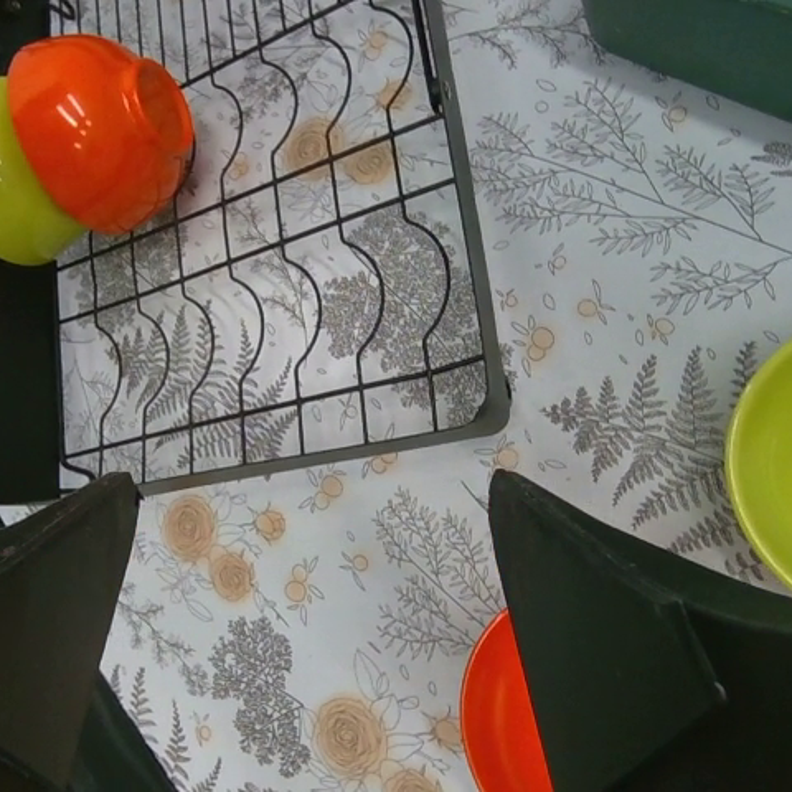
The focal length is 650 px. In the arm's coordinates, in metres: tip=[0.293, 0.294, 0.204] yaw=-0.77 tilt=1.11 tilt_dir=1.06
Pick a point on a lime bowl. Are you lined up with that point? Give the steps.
Lime bowl: at (787, 421)
Where the gripper would land, going straight down: (492, 504)
Error right in the picture ≈ 0.116 m
Error up in the picture ≈ 0.029 m
Picture right, in the arm's axes = (cos(yaw), sin(yaw)) = (cos(-0.77), sin(-0.77)) = (0.718, -0.696)
Picture up, in the arm's axes = (-sin(yaw), cos(yaw)) = (0.696, 0.718)
Move = error right × picture right + error up × picture up = 0.116 × (0.718, -0.696) + 0.029 × (0.696, 0.718) = (0.103, -0.060) m
Goal = tip + move = (0.293, 0.294) + (0.103, -0.060) = (0.396, 0.234) m
Length of the move = √(0.103² + (-0.060)²) = 0.119 m
Lined up (within 0.02 m)? 0.119 ≥ 0.02, so no
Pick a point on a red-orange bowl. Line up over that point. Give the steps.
Red-orange bowl: at (103, 119)
Where the gripper would land, going straight down: (492, 504)
Error right in the picture ≈ -0.167 m
Error up in the picture ≈ 0.196 m
Picture right, in the arm's axes = (cos(yaw), sin(yaw)) = (cos(-0.77), sin(-0.77)) = (0.718, -0.696)
Picture up, in the arm's axes = (-sin(yaw), cos(yaw)) = (0.696, 0.718)
Move = error right × picture right + error up × picture up = -0.167 × (0.718, -0.696) + 0.196 × (0.696, 0.718) = (0.017, 0.257) m
Goal = tip + move = (0.293, 0.294) + (0.017, 0.257) = (0.310, 0.551) m
Length of the move = √(0.017² + 0.257²) = 0.258 m
Lined up before the move (within 0.02 m)? 0.258 ≥ 0.02, so no
